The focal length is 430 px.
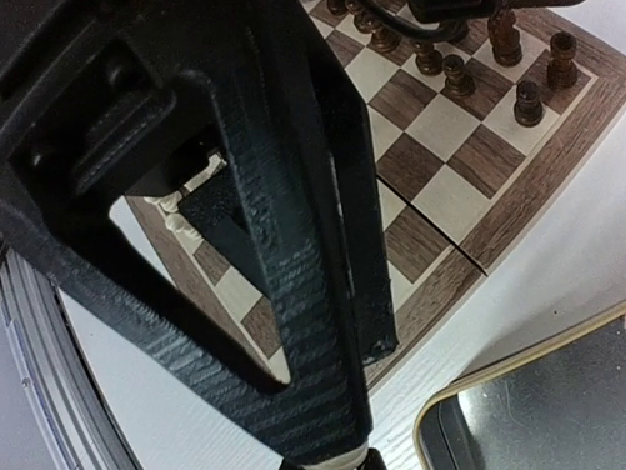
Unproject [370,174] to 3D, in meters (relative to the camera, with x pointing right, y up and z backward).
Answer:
(0.015, 0.016, -0.115)

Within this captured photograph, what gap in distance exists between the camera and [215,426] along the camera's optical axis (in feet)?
0.919

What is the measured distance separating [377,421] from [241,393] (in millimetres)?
188

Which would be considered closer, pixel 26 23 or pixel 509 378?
pixel 26 23

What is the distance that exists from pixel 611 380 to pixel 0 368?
24.73 inches

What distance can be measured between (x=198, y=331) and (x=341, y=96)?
0.256 ft

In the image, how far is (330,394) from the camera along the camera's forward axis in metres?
0.062

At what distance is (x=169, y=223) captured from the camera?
297 mm

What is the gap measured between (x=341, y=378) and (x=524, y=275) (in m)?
0.180

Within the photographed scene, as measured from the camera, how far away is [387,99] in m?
0.236

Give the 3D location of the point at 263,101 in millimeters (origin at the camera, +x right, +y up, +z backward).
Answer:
(-6, 17, -53)

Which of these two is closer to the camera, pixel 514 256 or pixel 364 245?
pixel 364 245

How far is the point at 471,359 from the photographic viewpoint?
211mm

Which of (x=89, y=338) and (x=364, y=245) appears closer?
(x=364, y=245)

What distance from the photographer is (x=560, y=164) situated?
184mm

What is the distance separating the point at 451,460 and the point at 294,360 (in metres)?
0.186

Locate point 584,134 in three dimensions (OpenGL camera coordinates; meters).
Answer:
(0.134, 0.051, -0.181)

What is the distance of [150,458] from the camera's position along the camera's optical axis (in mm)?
305

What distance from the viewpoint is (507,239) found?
0.191m

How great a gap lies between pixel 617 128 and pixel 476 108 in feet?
0.279

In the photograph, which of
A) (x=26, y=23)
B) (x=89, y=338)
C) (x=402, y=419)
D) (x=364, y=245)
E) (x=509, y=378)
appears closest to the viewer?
(x=26, y=23)

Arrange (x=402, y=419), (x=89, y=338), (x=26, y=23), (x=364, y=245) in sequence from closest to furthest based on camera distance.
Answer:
(x=26, y=23) → (x=364, y=245) → (x=402, y=419) → (x=89, y=338)

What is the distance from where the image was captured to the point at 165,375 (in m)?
0.311
